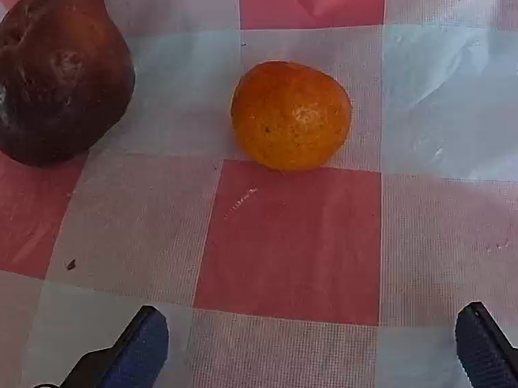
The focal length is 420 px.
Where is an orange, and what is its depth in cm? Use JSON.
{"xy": [289, 114], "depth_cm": 12.3}
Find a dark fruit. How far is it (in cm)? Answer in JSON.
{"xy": [50, 77], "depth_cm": 11.3}
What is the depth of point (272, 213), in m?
0.135
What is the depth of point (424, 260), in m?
0.128
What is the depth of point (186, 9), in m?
0.147
